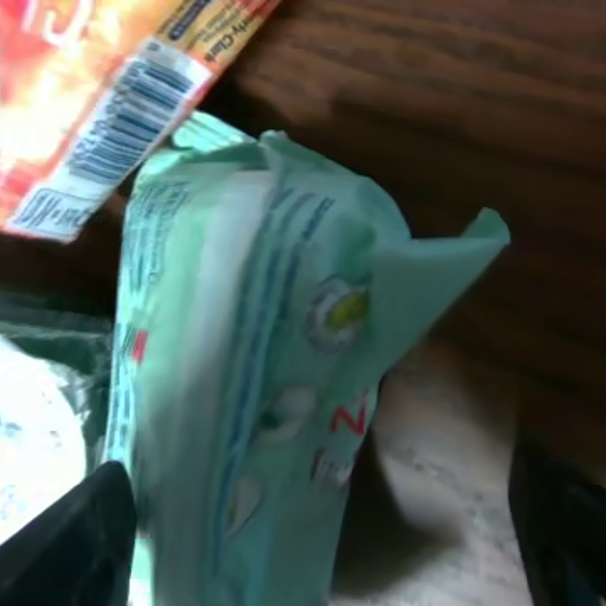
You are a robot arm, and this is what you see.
<question>A card covers exactly one half of the image, left or right. Which half must it be if the orange packet @ column 63, row 81 is showing?</question>
<answer>Right.</answer>
<question>If you cropped inward from the left edge of this photo, which would be cut off first, the teal packet @ column 283, row 293 or the orange packet @ column 63, row 81?</question>
<answer>The orange packet.</answer>
